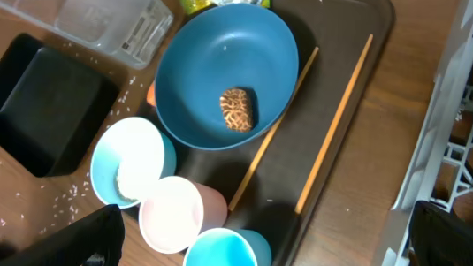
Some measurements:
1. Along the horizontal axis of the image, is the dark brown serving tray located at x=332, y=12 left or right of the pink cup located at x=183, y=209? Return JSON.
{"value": "right"}
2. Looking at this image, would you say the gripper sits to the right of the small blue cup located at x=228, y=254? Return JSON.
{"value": true}
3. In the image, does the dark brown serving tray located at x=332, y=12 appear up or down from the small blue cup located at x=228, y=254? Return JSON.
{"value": "up"}
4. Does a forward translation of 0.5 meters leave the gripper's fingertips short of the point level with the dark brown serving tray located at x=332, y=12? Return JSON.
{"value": false}
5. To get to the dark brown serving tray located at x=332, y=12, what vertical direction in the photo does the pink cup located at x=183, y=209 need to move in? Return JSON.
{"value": "up"}
